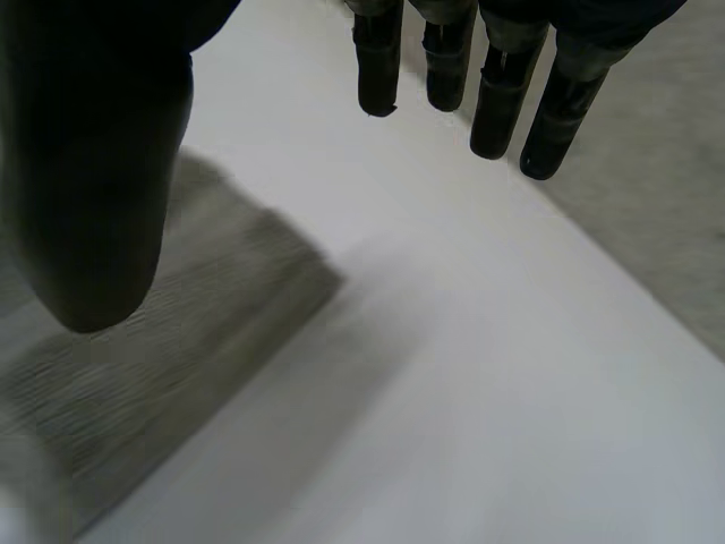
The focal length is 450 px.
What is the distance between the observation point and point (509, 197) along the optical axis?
560 mm

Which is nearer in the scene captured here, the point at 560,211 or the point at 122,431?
the point at 122,431

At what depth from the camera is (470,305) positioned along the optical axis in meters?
0.373

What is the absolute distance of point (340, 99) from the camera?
0.517 m

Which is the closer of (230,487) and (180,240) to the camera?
(230,487)

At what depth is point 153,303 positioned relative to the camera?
9.45 inches

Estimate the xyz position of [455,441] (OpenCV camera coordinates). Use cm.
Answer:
(6.1, 10.9, 28.0)

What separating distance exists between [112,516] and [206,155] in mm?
250

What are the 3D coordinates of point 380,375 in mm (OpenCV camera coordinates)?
(14, 68, 282)

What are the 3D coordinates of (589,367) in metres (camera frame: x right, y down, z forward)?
(0.210, 0.091, 0.404)

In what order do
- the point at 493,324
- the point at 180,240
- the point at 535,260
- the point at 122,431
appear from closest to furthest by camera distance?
the point at 122,431
the point at 180,240
the point at 493,324
the point at 535,260

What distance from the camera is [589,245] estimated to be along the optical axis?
58.4cm

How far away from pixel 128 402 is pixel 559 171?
57.8 centimetres

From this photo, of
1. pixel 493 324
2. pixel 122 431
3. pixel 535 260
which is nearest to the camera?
pixel 122 431

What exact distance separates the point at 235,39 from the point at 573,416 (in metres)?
0.500

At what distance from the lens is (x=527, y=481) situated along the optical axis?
289 millimetres

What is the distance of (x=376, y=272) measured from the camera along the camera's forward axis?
0.343 meters

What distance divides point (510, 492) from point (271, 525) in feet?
0.510

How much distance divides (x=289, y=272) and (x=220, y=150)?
0.431 feet

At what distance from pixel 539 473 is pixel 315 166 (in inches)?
11.92

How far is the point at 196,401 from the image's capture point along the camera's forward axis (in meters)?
0.220

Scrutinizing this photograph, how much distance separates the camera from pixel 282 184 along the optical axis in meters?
0.366

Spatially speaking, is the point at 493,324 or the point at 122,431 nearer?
the point at 122,431
